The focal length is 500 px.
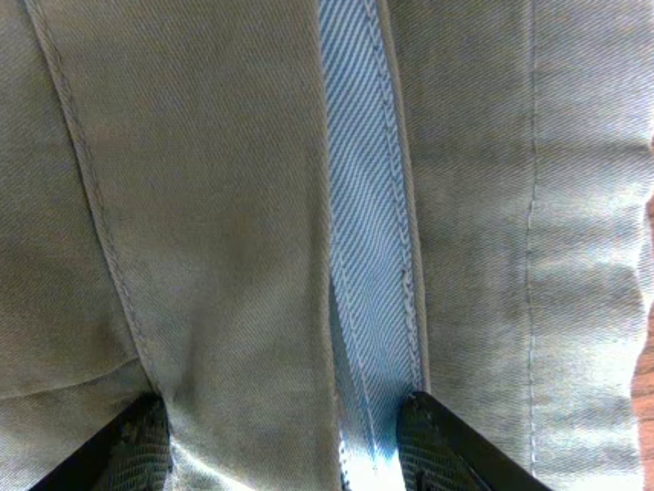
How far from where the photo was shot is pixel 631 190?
8.6cm

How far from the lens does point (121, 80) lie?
7.3cm

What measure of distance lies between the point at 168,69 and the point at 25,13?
0.87 inches

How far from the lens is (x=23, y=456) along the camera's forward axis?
0.088 metres

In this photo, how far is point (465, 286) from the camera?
89 millimetres

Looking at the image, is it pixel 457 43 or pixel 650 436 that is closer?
pixel 457 43

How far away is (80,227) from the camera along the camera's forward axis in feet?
0.259

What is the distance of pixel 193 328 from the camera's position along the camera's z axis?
8.5 centimetres

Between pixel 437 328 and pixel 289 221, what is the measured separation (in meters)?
0.033

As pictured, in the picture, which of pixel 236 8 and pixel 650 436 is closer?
pixel 236 8

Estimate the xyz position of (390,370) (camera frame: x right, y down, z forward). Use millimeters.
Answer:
(11, 22, 89)

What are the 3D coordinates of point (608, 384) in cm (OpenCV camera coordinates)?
(5.2, 2.6, 9.6)

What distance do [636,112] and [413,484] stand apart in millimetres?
71

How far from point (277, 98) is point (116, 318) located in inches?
1.83

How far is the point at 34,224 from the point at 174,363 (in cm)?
3.4

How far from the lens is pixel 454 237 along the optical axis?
8.6cm

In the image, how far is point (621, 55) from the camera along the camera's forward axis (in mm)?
80

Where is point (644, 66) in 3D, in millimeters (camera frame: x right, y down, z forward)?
(49, -28, 81)

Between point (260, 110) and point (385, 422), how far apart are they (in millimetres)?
59

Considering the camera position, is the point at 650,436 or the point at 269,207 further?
the point at 650,436

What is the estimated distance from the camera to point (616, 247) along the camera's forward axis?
0.293 feet
